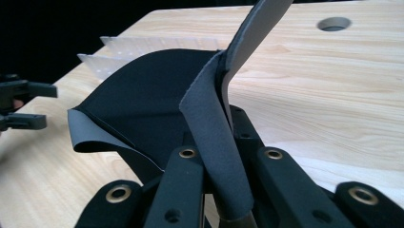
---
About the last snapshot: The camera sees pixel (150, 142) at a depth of 16.9 centimetres.
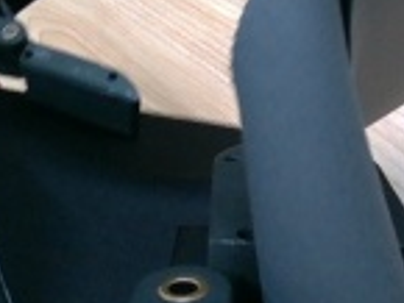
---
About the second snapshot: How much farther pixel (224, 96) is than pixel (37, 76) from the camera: 11.5 centimetres.
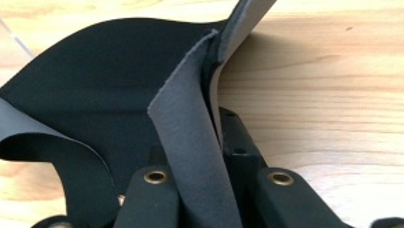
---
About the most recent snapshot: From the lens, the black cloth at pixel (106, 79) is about 19.5 centimetres away.
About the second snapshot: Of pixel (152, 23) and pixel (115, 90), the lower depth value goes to pixel (115, 90).
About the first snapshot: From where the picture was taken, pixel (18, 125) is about 32.9 centimetres away.
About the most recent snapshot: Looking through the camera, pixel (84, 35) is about 21.9 centimetres away.
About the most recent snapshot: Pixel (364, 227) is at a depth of 12.1 centimetres.
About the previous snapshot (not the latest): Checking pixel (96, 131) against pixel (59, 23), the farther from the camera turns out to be pixel (59, 23).
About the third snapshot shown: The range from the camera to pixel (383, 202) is 12.5 centimetres.
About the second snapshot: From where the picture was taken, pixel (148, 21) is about 39.0 centimetres away.
